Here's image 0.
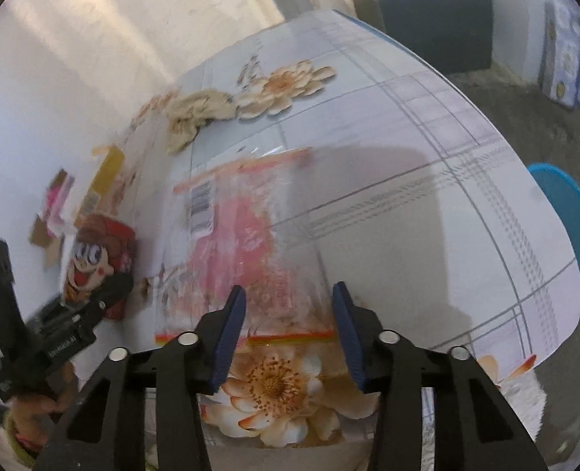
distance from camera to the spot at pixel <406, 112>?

The range from the camera to the spot at pixel <406, 112> is 153 mm.

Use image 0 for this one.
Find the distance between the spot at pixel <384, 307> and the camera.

The distance between the camera and the spot at pixel <384, 307> comes out to 112 mm.

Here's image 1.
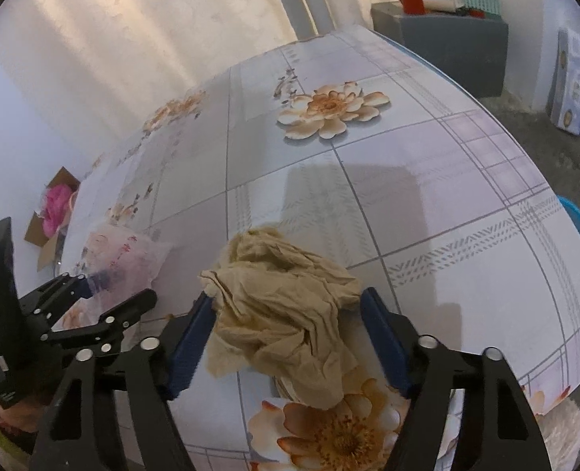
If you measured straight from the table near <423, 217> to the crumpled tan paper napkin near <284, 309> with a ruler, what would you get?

Straight-line distance, the table near <423, 217> to the crumpled tan paper napkin near <284, 309>: 98 mm.

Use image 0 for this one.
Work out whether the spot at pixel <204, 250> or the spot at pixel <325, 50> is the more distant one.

For the spot at pixel <204, 250> versus the spot at pixel <325, 50>, the deeper object is the spot at pixel <325, 50>.

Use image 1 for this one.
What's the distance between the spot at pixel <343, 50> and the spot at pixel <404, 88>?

The distance of the spot at pixel <343, 50> from the spot at pixel <404, 88> is about 136 mm.

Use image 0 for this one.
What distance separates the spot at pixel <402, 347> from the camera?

In camera coordinates, the spot at pixel <402, 347> has a depth of 71 mm.

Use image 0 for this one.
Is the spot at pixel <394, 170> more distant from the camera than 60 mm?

yes

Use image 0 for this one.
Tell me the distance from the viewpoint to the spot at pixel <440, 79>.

The camera sees the spot at pixel <440, 79> at a depth of 154 mm.

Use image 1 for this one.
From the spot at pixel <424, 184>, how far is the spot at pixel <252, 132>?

The straight-line distance between the spot at pixel <424, 184> and the spot at pixel <252, 132> is 169 mm.

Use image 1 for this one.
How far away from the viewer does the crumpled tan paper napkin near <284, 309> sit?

The distance between the lens and the crumpled tan paper napkin near <284, 309> is 107 mm.

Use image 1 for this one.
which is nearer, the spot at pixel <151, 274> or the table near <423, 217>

Between the spot at pixel <151, 274> and the table near <423, 217>, the one closer to the camera is the table near <423, 217>.

